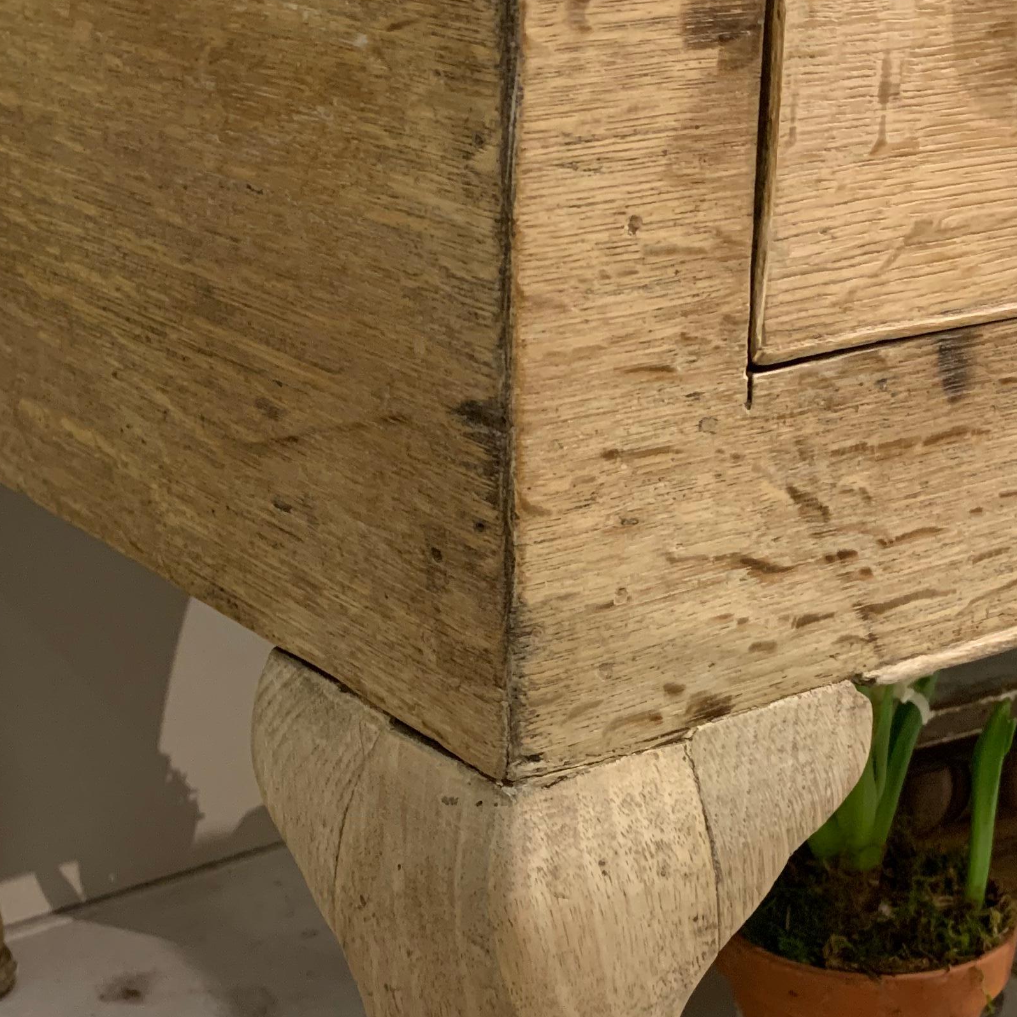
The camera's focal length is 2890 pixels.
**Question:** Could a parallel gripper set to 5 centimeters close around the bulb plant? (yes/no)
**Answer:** No.

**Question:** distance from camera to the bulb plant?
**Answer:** 111.9 centimeters.

